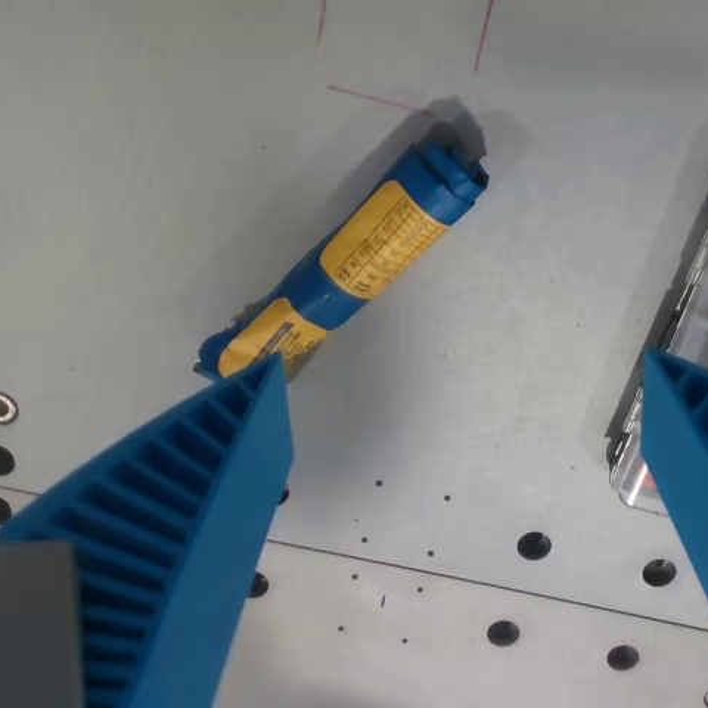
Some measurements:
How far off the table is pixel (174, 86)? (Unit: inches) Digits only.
0.0
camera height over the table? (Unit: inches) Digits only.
15.2
